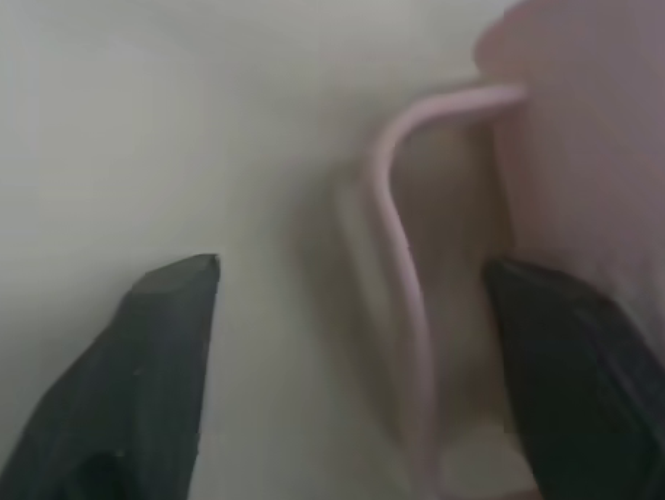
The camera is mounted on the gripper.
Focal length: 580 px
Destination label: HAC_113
> Along the viewing direction, how far away is the handle at pixel x=413, y=355? [m] Round it.
Its depth is about 0.09 metres.
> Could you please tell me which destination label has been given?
HAC_113
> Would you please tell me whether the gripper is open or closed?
It is open.
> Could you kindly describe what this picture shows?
A blurry close-up shows two dark gripper fingers around a curved pink handle attached to a pink object, against a pale, plain surface.
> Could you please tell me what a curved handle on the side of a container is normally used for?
It is normally used for holding and lifting the container.
